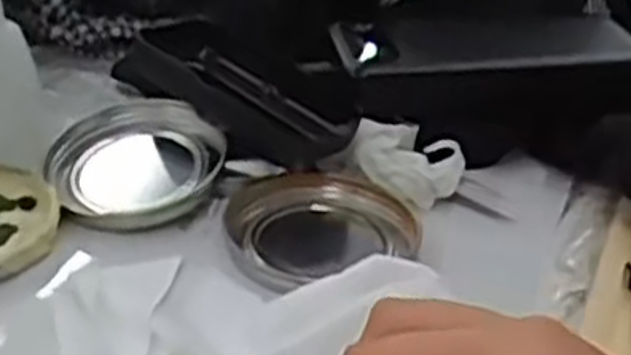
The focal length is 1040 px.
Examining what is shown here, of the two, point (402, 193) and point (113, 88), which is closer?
point (402, 193)

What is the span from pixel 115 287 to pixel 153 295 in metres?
0.014

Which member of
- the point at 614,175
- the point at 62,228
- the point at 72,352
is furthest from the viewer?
the point at 614,175

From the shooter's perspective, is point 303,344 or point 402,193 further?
point 402,193

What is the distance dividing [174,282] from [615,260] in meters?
0.173

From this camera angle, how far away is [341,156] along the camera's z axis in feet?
1.540

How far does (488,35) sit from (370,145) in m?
0.088

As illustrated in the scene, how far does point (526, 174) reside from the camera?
0.483m

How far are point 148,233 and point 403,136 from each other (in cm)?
12.4

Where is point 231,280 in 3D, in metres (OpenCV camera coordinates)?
(-0.032, 0.040, 0.401)

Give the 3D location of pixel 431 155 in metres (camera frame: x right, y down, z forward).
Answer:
(0.051, -0.010, 0.465)

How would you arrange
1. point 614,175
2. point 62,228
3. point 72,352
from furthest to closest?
1. point 614,175
2. point 62,228
3. point 72,352

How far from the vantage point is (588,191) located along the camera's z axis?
0.470m

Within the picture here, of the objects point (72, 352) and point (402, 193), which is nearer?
point (72, 352)

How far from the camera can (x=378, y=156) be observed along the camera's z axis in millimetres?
459

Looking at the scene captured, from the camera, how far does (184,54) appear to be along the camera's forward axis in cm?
50.8

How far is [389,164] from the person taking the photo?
45.7 centimetres

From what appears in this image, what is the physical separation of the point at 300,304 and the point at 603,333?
0.109 metres

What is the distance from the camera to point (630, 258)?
414 mm

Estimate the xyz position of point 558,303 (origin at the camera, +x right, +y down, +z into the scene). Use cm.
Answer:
(9.3, 4.8, 40.5)

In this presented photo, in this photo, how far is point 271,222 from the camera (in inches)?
17.45

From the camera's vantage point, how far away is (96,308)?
1.221 ft

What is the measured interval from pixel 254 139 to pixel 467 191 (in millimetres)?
95
